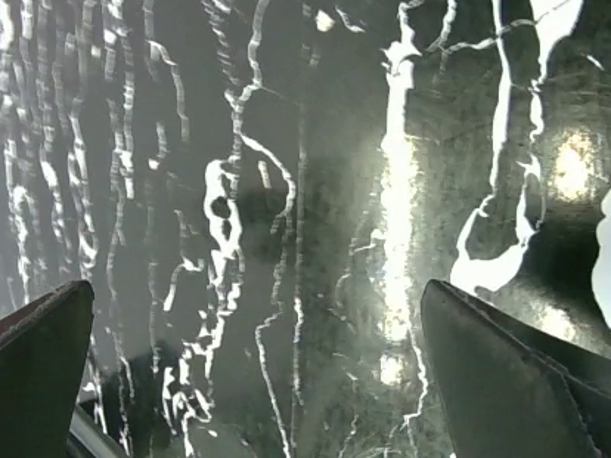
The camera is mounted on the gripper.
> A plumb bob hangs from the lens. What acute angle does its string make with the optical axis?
approximately 47°
